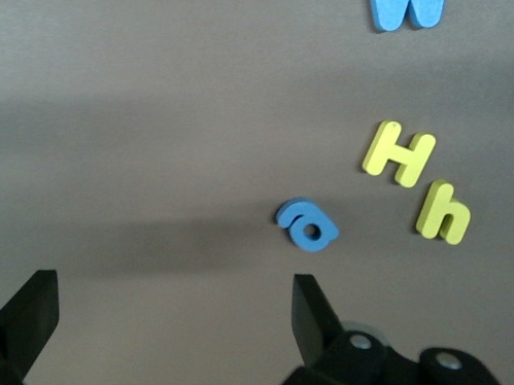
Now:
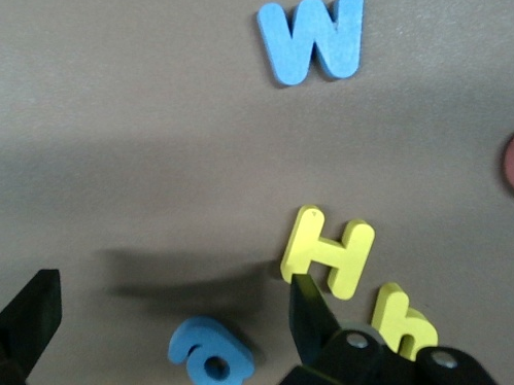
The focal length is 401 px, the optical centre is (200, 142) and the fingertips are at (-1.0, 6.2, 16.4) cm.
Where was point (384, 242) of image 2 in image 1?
[441, 149]
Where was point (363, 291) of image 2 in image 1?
[420, 184]
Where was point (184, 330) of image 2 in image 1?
[291, 204]
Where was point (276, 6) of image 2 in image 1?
out of view
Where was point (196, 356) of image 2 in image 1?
[298, 223]
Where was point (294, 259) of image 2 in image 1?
[375, 158]
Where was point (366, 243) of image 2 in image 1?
[428, 148]
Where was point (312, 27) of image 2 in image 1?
out of view
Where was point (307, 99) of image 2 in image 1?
[396, 42]
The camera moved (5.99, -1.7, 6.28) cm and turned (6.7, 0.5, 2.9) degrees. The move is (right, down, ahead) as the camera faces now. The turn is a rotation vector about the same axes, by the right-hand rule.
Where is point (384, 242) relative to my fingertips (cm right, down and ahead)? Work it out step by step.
In image 1: (441, 149)
Lens distortion: small
Corrected for the turn = (441, 149) rotated by (-6.7, -0.5, -2.9) degrees = (439, 184)
Parallax in y = 184 − 242 = -58 px
Pixels from centre = 184 − 142 = 42 px
Depth = (focal length × move down − pixels from centre × move ahead) ÷ parallax = (401 × (-1.7) − 42 × 6.28) ÷ (-58) = (-681.7 − 263.76) ÷ (-58) = -945.46 ÷ (-58) = 16.3 cm
Right of the camera = (x − centre x) × depth ÷ focal length = (384 − 200) × 16.3 ÷ 401 = 7.5 cm
Down from the camera = (y − centre y) × depth ÷ focal length = (242 − 142) × 16.3 ÷ 401 = 4.1 cm
From the fingertips = (right, down, depth) − fingertips = (7.5, 4.1, 16.3) − (-1.0, 6.2, 16.4) = (8.5, -2.1, -0.1) cm
Between the fingers? no
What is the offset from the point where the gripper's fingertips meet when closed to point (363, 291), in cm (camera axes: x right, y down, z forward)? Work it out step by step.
In image 1: (420, 184)
Lens distortion: small
Corrected for the turn = (420, 184) rotated by (-6.7, -0.5, -2.9) degrees = (422, 221)
Parallax in y = 221 − 291 = -70 px
Pixels from centre = 221 − 142 = 79 px
Depth = (focal length × move down − pixels from centre × move ahead) ÷ parallax = (401 × (-1.7) − 79 × 6.28) ÷ (-70) = (-681.7 − 496.12) ÷ (-70) = -1177.82 ÷ (-70) = 16.8 cm
Right of the camera = (x − centre x) × depth ÷ focal length = (363 − 200) × 16.8 ÷ 401 = 6.8 cm
Down from the camera = (y − centre y) × depth ÷ focal length = (291 − 142) × 16.8 ÷ 401 = 6.2 cm
From the fingertips = (right, down, depth) − fingertips = (6.8, 6.2, 16.8) − (-1.0, 6.2, 16.4) = (7.8, 0.0, 0.4) cm
Between the fingers? no
